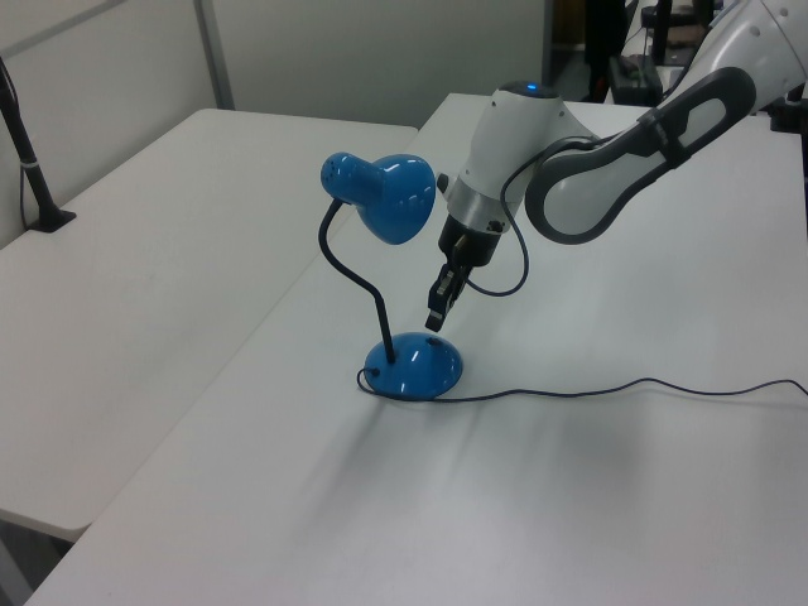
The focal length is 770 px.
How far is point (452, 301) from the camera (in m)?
1.036
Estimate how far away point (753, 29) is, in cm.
78.4
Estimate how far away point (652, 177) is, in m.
0.814
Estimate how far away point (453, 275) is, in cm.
99.2
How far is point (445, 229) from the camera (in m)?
0.990
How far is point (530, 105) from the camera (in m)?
0.873
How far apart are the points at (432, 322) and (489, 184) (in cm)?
22.8
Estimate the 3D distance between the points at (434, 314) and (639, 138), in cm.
38.0
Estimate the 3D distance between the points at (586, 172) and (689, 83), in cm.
13.5
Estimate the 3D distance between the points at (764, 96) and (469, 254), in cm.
37.4
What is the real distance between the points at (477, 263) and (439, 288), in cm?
5.8
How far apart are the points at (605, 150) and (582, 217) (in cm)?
7.4
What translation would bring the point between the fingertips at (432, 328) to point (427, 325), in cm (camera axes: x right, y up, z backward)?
-0.8, 0.6, 1.6
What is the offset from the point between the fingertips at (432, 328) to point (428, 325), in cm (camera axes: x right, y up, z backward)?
-0.6, 0.6, 1.6
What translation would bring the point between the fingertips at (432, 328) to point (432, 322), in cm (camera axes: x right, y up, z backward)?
-0.1, 0.9, 2.0
